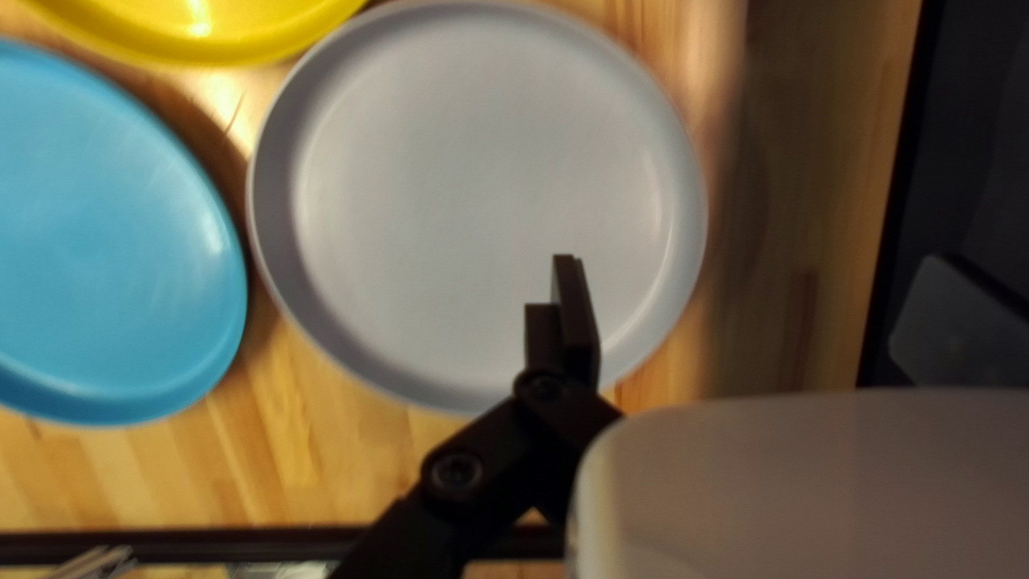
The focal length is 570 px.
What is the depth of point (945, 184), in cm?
31.1
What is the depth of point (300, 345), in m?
0.375
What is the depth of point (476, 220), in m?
0.330
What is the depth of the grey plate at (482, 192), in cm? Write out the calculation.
Physical size ≈ 24.8 cm
Edges: (248, 208), (706, 208)
Apparent size = 706 − 248 = 458 px
Depth = focal length × physical size ÷ apparent size = 570 × 24.8 ÷ 458 = 30.9 cm
